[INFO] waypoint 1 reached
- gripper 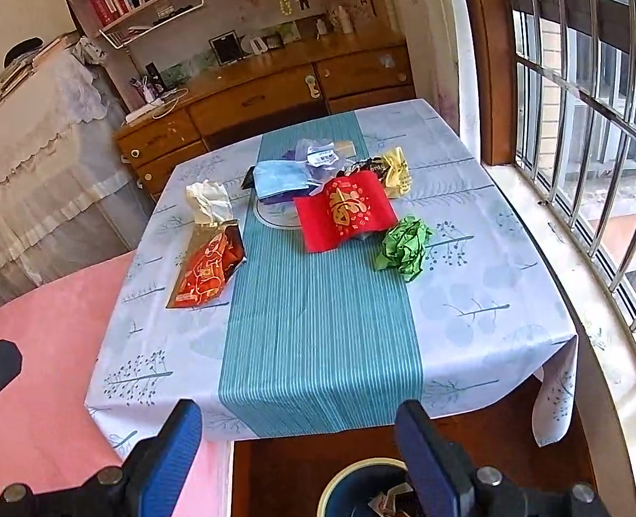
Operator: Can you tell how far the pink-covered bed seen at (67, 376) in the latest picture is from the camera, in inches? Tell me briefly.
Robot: Roughly 24.4 inches from the viewpoint.
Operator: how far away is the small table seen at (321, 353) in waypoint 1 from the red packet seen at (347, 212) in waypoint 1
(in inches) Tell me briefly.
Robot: 7.3 inches
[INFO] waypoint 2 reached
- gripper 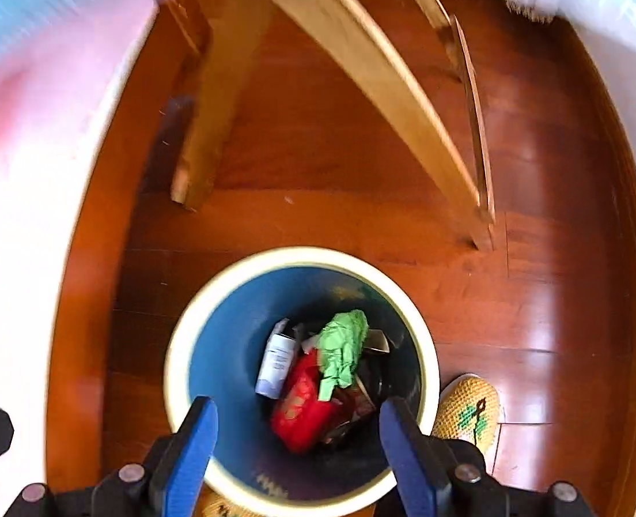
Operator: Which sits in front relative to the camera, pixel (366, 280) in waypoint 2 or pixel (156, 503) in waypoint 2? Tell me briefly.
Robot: Pixel (156, 503) in waypoint 2 is closer to the camera.
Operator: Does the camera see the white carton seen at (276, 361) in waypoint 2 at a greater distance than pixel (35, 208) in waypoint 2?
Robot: yes
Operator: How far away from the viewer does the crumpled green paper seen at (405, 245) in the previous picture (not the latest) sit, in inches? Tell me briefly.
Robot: Roughly 15.5 inches from the viewpoint.
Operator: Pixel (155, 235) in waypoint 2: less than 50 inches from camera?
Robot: yes
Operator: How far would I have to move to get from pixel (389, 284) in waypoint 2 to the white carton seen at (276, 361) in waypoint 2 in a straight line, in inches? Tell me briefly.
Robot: roughly 8.0 inches
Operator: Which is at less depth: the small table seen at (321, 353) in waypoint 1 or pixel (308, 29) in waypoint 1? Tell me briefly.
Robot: Pretty sure it's the small table seen at (321, 353) in waypoint 1.
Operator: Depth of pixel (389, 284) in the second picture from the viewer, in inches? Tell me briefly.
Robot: It's roughly 11.7 inches from the lens.
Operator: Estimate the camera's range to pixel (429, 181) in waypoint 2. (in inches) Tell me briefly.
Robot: Roughly 23.2 inches from the viewpoint.
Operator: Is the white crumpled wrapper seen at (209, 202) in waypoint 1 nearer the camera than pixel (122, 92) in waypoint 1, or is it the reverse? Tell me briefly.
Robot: Looks like the white crumpled wrapper seen at (209, 202) in waypoint 1.
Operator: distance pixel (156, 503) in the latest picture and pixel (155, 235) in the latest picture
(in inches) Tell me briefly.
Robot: Just about 24.4 inches.
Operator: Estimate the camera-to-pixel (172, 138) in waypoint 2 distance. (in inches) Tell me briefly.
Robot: The depth is 26.4 inches.
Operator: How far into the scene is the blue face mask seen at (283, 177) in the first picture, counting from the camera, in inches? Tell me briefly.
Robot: It's roughly 21.6 inches from the lens.
